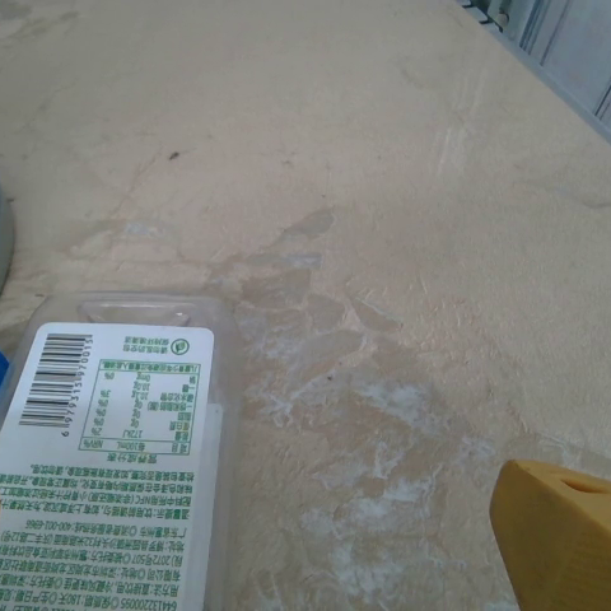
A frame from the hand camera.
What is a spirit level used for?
It is used to check whether a surface is perfectly horizontal or vertical.
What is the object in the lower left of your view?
It is a clear plastic package or bottle lying on the surface.
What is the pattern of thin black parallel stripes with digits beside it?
A barcode
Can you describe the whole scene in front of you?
You are looking across a beige surface with whitish smudges and worn patches. A clear plastic item with printed green text lies in the lower left, and a yellow-orange piece sticks in at the lower right. Some pale grey structure shows in the top right corner.
How far do the arm's fingertips sit from the white printed label at pixel <117, 460>, in metres? Number only.
0.041
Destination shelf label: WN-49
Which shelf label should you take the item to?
WN-49
